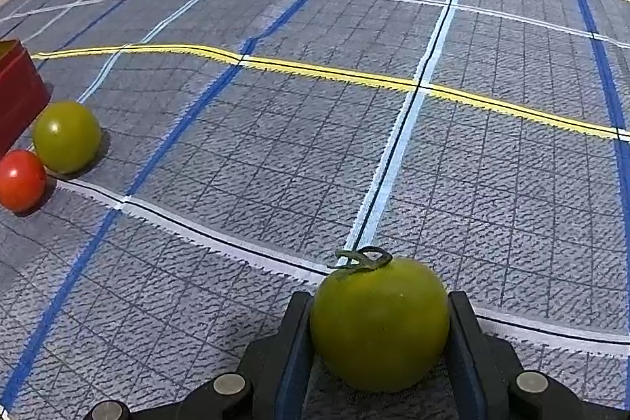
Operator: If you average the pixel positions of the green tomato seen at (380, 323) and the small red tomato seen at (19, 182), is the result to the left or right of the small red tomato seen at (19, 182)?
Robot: Right.
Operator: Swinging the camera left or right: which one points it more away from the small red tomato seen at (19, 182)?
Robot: Right.
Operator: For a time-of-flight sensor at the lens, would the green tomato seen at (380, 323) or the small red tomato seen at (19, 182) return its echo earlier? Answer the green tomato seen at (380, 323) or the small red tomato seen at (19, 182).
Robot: The green tomato.
